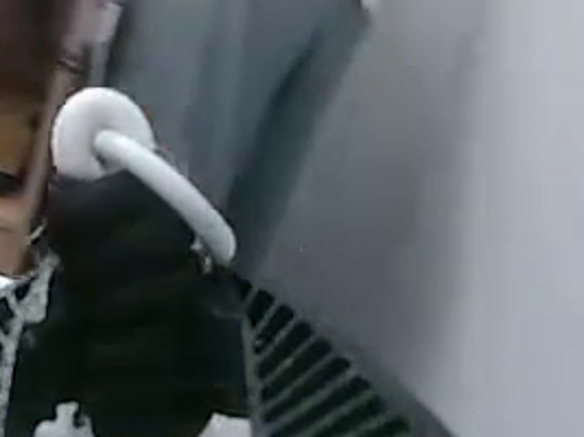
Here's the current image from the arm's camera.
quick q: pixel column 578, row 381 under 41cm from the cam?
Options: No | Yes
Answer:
No
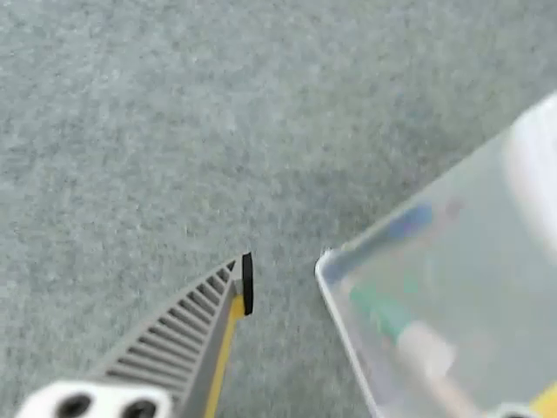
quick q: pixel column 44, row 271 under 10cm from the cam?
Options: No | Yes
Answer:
No
